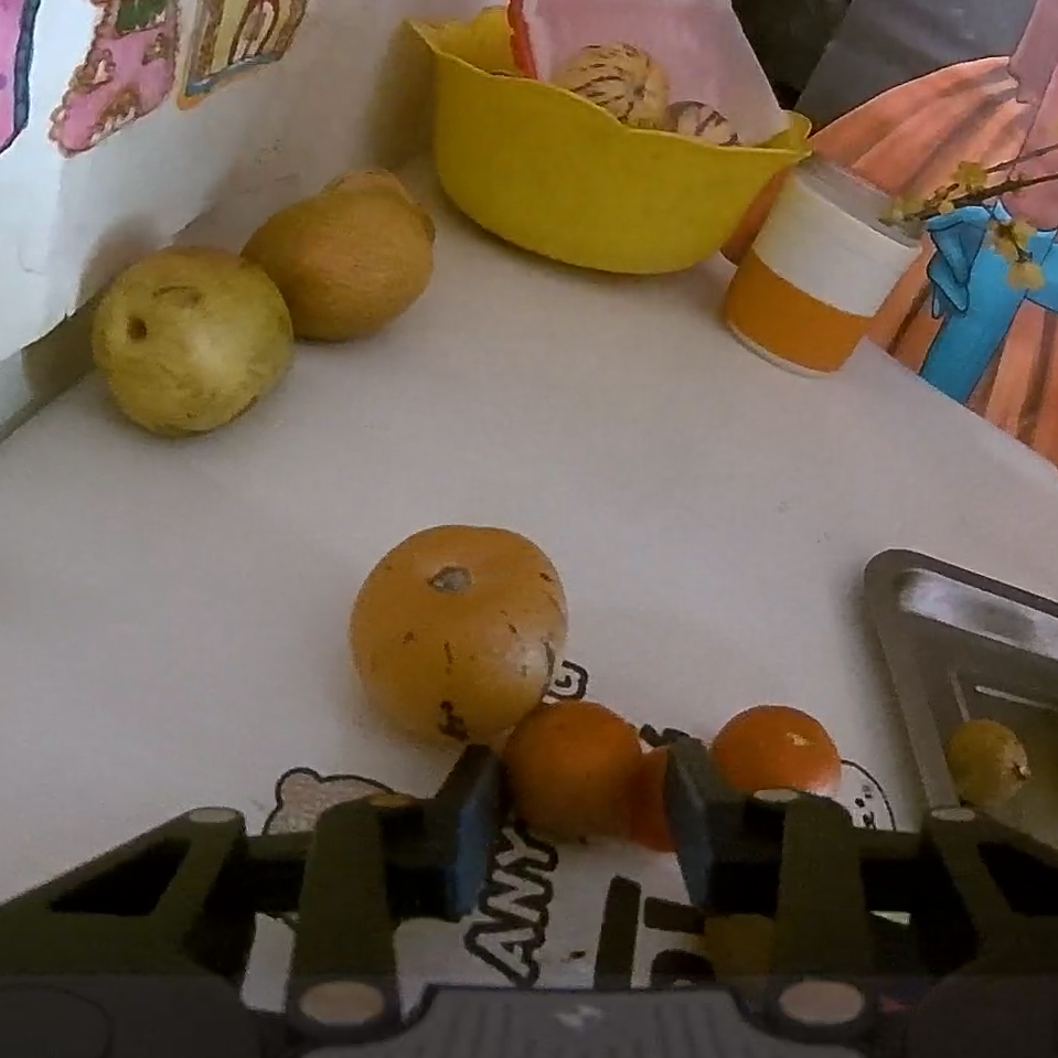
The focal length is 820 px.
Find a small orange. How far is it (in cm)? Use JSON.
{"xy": [572, 759], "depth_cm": 16.0}
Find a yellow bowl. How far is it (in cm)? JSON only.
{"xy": [577, 186], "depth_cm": 33.7}
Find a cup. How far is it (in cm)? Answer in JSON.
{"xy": [823, 262], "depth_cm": 37.8}
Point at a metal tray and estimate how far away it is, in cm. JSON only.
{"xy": [970, 645], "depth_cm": 29.2}
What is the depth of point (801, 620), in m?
0.262
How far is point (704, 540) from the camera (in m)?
0.274
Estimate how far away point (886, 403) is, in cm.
44.9
